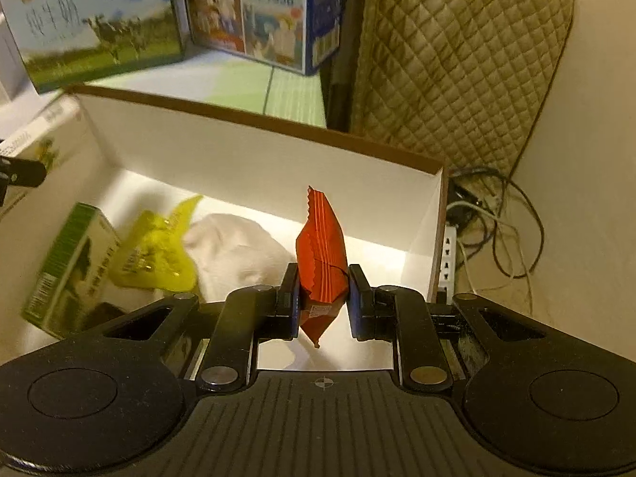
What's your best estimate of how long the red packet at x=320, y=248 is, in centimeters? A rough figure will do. 5 centimeters
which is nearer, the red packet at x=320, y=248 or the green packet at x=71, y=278 The red packet
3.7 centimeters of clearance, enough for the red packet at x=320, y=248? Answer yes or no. Yes
